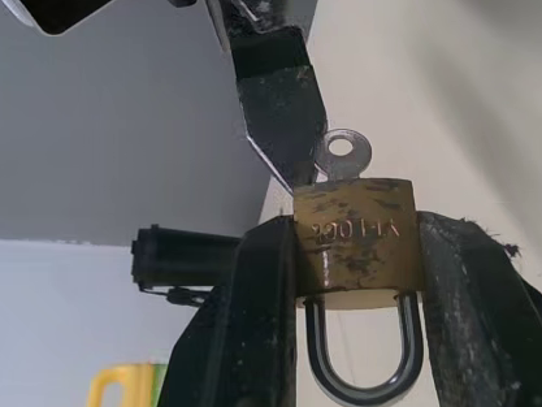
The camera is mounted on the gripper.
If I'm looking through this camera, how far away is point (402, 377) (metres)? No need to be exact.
0.09 m.
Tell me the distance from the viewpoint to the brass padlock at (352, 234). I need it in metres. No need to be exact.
0.09 m.
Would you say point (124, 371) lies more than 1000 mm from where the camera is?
No.
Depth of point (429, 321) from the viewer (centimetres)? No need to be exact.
9 cm.
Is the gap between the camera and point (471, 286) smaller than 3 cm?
No.
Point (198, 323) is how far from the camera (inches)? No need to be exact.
3 in.
